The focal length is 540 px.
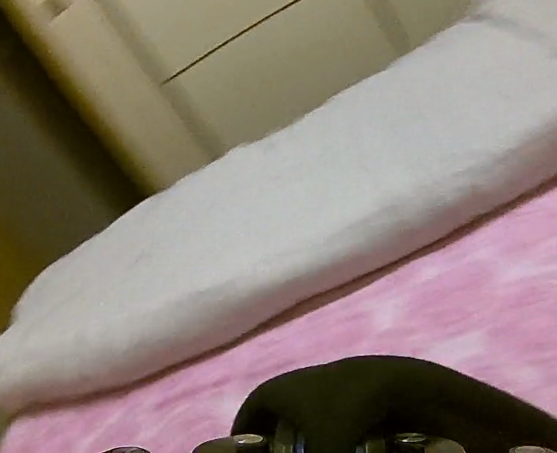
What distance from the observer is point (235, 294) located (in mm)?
815

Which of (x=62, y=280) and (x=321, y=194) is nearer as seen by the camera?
(x=321, y=194)

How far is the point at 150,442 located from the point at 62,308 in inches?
17.75

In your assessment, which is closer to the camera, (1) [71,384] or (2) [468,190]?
(2) [468,190]

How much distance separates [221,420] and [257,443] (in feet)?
2.244

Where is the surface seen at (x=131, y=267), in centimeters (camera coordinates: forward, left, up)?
(104.3, 29.3, -7.9)

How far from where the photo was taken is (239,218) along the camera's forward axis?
0.937 metres

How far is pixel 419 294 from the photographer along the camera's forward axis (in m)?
0.683

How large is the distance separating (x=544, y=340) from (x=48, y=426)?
38.78 inches

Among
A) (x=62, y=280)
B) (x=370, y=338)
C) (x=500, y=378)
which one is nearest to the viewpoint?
(x=500, y=378)

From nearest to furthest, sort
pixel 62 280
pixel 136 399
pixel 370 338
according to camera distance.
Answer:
pixel 370 338
pixel 136 399
pixel 62 280

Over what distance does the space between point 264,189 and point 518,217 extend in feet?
1.496

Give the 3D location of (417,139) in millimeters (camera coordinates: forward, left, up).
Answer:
(798, -212, 135)

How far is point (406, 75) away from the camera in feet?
3.210

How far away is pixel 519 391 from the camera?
483 millimetres

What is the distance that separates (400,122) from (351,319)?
0.345 m

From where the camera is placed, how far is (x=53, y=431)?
3.247 feet

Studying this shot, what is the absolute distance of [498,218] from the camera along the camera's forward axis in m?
0.701

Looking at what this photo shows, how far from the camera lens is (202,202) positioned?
1.085 metres

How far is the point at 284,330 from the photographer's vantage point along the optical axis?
2.629 ft

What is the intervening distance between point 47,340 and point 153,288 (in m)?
0.329

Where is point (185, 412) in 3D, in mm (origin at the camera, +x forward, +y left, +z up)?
(795, 148, -287)
